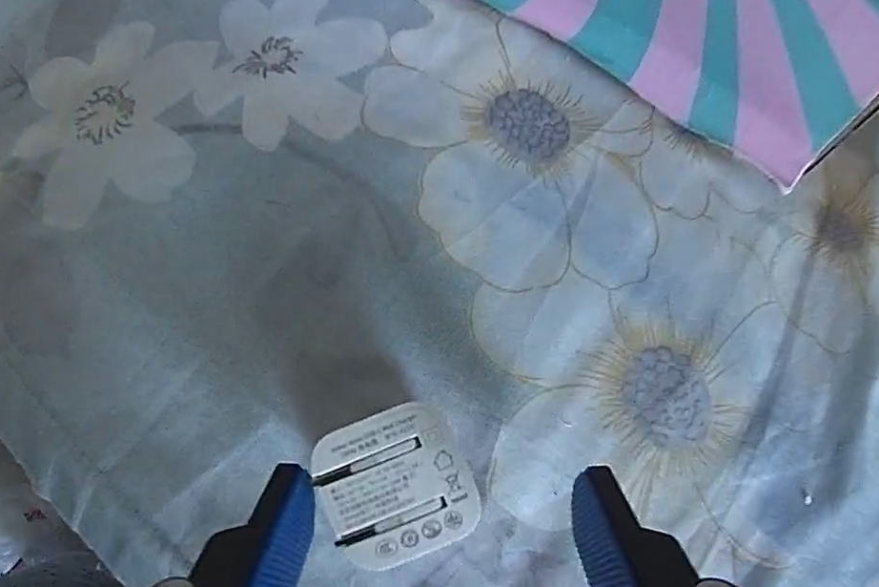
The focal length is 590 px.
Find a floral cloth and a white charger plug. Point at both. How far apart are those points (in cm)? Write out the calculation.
Floral cloth: pixel (246, 213), depth: about 15.9 cm
White charger plug: pixel (401, 487), depth: about 13.1 cm
Offset in the image plane: about 8.3 cm
Depth offset = 15.9 - 13.1 = 2.8 cm
Total distance = sqrt(offset in the image plane^2 + depth offset^2) = sqrt(8.3^2 + 2.8^2) = 8.8 cm
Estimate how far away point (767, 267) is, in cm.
14.7
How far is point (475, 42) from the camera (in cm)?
17.5
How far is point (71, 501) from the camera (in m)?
0.132
